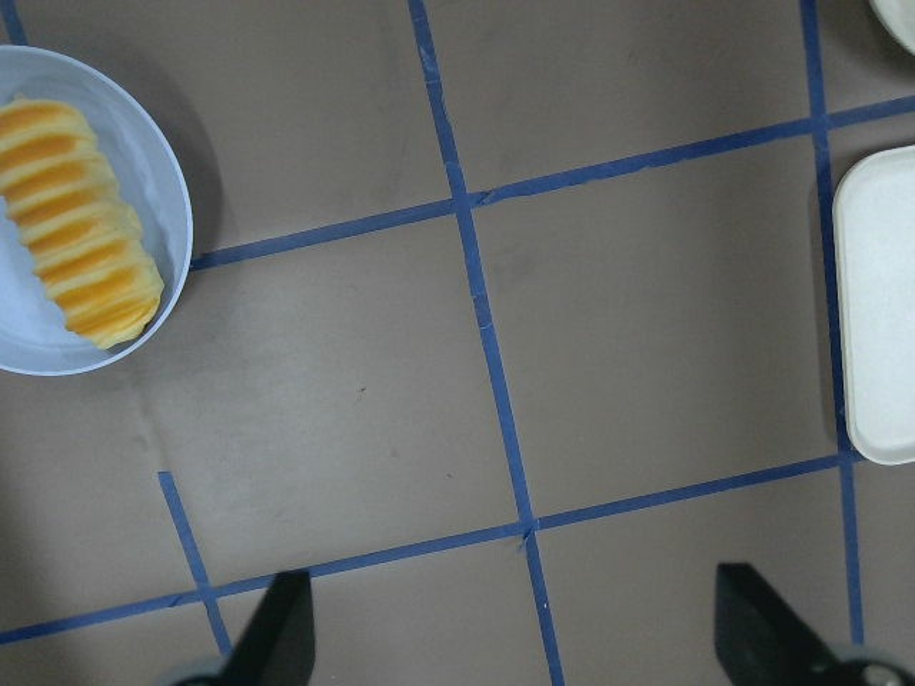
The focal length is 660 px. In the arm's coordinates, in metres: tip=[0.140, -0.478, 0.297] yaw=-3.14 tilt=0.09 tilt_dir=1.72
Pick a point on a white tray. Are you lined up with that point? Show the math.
White tray: pixel (875, 196)
Going straight down, the gripper lands at: (473, 349)
Error right in the picture ≈ 0.271 m
Error up in the picture ≈ 0.100 m
Picture right, in the arm's axes = (cos(yaw), sin(yaw)) = (cos(-3.14), sin(-3.14)) = (-1.000, -0.002)
Picture up, in the arm's axes = (-sin(yaw), cos(yaw)) = (0.002, -1.000)
Move = error right · picture right + error up · picture up = 0.271 · (-1.000, -0.002) + 0.100 · (0.002, -1.000) = (-0.271, -0.101) m
Target = tip + move = (0.140, -0.478) + (-0.271, -0.101) = (-0.131, -0.579) m
Distance to move = √((-0.271)² + (-0.101)²) = 0.289 m
Lined up (within 0.02 m)? 0.289 ≥ 0.02, so no
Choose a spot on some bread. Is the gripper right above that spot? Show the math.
Bread: pixel (80, 232)
Going straight down, the gripper lands at: (473, 349)
Error right in the picture ≈ -0.232 m
Error up in the picture ≈ 0.084 m
Picture right, in the arm's axes = (cos(yaw), sin(yaw)) = (cos(-3.14), sin(-3.14)) = (-1.000, -0.002)
Picture up, in the arm's axes = (-sin(yaw), cos(yaw)) = (0.002, -1.000)
Move = error right · picture right + error up · picture up = -0.232 · (-1.000, -0.002) + 0.084 · (0.002, -1.000) = (0.232, -0.084) m
Target = tip + move = (0.140, -0.478) + (0.232, -0.084) = (0.372, -0.562) m
Distance to move = √(0.232² + (-0.084)²) = 0.247 m
Lined up (within 0.02 m)? 0.247 ≥ 0.02, so no
